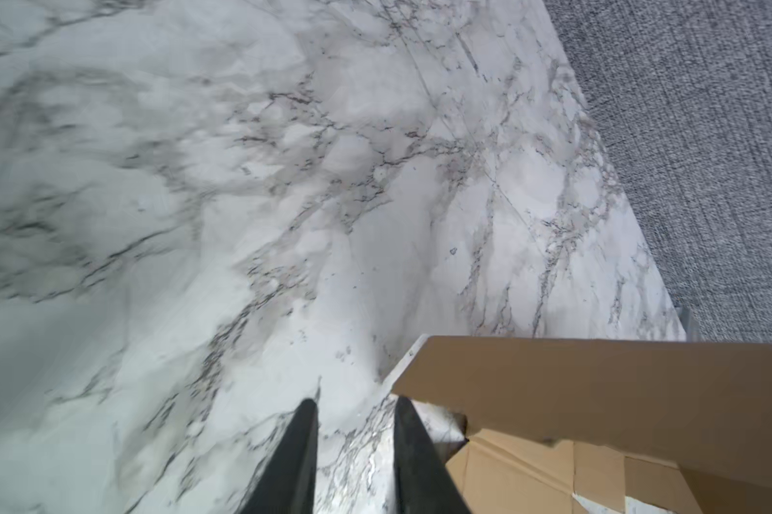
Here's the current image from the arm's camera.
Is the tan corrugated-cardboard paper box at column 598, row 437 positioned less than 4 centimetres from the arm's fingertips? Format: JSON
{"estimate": false}
